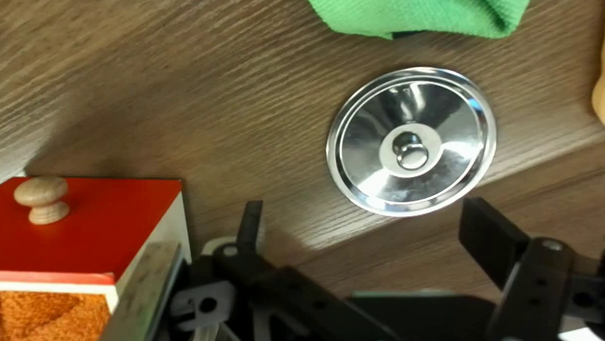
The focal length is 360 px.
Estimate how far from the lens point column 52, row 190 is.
7.7 in
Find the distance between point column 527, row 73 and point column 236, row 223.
7.9 in
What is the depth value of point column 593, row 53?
7.4 in
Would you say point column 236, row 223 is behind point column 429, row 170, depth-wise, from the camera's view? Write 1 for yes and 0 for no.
1
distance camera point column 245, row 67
7.9 in
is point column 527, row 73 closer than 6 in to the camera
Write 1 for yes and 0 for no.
0
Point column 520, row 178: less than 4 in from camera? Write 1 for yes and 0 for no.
0
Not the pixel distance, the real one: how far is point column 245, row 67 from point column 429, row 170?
4.9 in
